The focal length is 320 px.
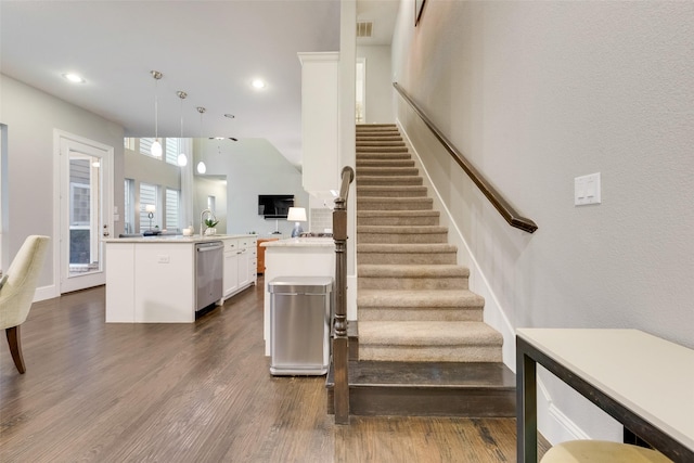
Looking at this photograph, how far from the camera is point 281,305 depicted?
225 cm

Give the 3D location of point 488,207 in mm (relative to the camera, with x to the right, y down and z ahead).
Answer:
(981, -165, 2203)

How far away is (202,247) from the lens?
12.3ft

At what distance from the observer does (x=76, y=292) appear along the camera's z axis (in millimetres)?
5074

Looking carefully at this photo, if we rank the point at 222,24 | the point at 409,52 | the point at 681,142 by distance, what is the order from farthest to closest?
the point at 409,52
the point at 222,24
the point at 681,142

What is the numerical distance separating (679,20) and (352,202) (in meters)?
1.92

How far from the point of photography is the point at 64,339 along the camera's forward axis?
2938mm

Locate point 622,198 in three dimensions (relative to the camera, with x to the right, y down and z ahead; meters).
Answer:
(1.00, -0.12, 1.15)

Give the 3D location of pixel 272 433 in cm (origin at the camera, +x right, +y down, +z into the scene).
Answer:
(-38, 103, 163)

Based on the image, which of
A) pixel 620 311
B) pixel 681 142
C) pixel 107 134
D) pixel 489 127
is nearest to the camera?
pixel 681 142

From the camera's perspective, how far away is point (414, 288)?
8.48ft

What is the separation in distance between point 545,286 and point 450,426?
88cm

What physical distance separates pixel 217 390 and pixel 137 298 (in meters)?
2.14

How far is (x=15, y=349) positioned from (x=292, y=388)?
196cm

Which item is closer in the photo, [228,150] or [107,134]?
[107,134]

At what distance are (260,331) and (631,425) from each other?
10.1 feet

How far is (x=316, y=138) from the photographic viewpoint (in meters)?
2.75

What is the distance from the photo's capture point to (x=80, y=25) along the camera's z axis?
3.15m

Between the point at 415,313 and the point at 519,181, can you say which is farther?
the point at 415,313

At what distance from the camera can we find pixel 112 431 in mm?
1632

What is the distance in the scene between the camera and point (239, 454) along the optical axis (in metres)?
1.46

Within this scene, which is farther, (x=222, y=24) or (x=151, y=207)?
(x=151, y=207)

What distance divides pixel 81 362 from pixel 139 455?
1.47 m
